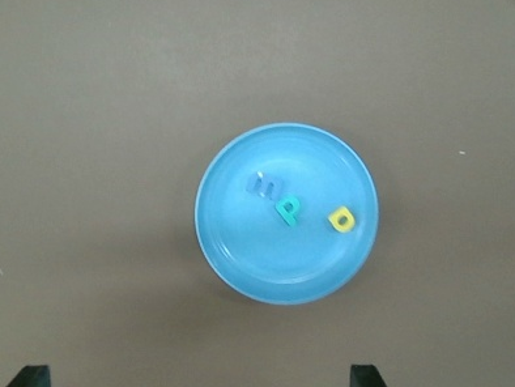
The blue plate located at 289,256 has a width of 198mm.
The distance from the camera to the blue plate located at 289,256 comes out to 570mm.
